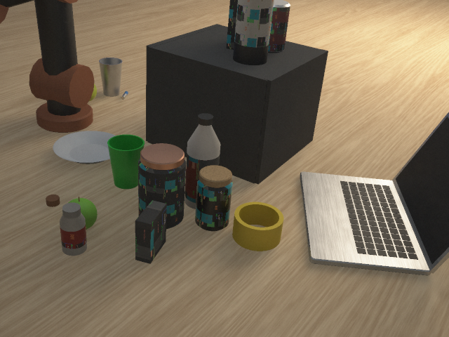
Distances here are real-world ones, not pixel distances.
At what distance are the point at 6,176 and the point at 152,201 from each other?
0.393 meters

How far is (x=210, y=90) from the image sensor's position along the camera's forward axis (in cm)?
115.0

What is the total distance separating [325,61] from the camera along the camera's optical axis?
1.287 m

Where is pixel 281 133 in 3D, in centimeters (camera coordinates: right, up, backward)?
(13.1, 7.9, -120.0)

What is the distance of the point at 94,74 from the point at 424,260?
3.897ft

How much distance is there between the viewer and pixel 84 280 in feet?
2.845

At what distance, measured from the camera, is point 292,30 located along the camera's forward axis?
2.402 m

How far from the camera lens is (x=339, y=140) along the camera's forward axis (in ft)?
4.648

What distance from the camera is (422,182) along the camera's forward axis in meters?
1.095

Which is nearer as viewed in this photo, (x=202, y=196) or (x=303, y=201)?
(x=202, y=196)

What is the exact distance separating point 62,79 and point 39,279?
57.7 centimetres

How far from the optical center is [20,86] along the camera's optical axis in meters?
1.572

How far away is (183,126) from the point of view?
1.233 metres

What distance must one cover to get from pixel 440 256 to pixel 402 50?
1527 mm

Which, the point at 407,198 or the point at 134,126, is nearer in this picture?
the point at 407,198

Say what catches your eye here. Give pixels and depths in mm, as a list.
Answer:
- cup (125, 159): 1075 mm
- cap (52, 200): 1040 mm

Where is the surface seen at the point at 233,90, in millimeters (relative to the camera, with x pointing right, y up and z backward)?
(20, 165, -1116)

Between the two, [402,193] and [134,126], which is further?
[134,126]
